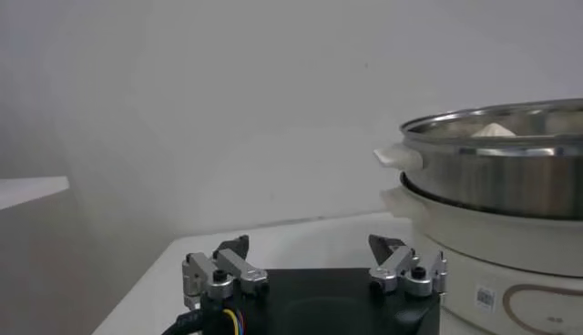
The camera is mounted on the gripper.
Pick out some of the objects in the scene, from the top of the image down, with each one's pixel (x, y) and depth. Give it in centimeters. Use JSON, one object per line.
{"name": "stainless steel steamer", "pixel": [537, 172], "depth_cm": 24.4}
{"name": "white electric cooker", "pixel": [497, 189], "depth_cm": 26.6}
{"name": "white shelf", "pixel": [14, 191], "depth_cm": 40.0}

